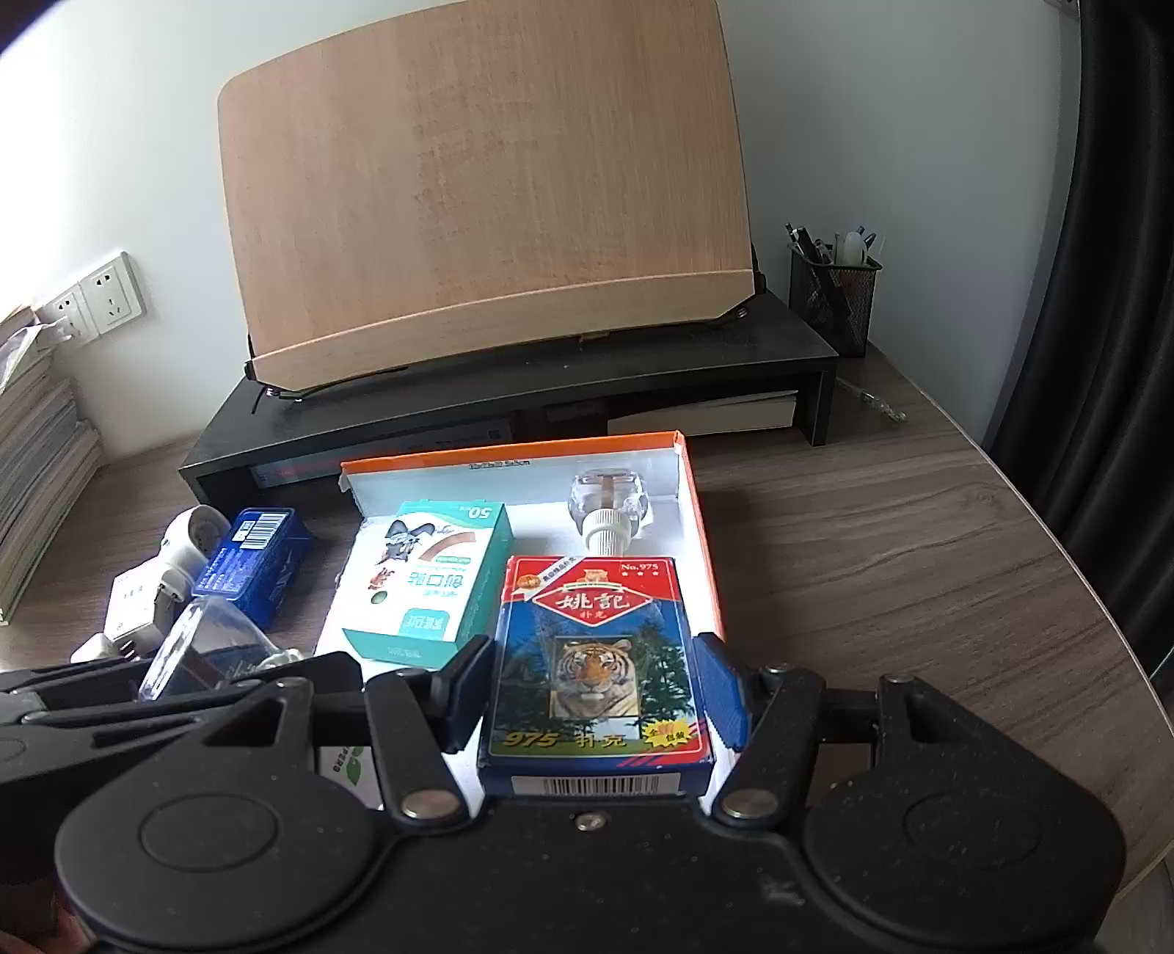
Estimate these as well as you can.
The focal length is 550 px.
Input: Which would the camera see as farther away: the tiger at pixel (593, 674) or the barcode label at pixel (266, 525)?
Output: The barcode label
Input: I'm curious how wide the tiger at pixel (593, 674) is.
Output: 0.8in
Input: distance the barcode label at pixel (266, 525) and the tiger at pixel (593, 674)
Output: 12.3in
